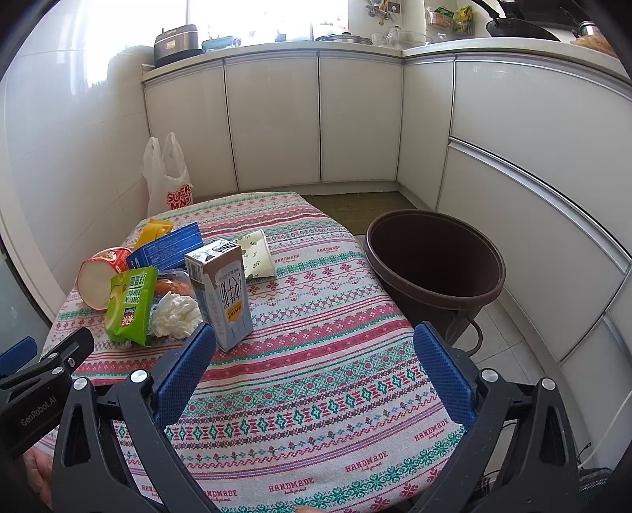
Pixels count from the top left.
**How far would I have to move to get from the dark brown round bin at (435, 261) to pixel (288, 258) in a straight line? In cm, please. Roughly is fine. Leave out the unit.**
34

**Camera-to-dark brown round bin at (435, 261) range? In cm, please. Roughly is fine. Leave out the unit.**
51

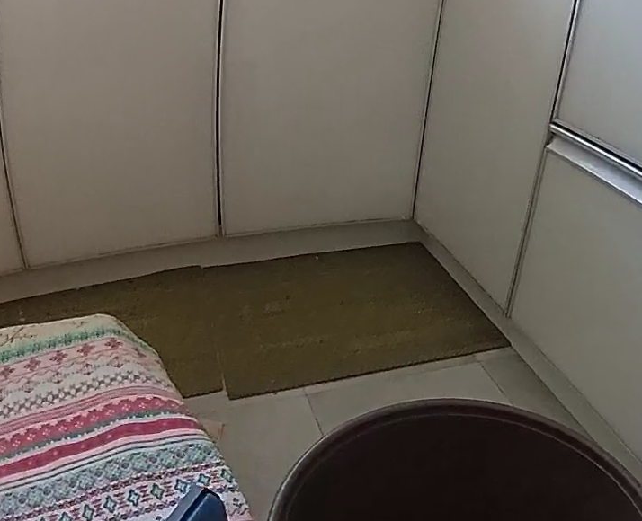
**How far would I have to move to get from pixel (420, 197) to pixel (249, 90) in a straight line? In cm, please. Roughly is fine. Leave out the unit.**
42

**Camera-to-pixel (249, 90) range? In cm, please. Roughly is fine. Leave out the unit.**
97

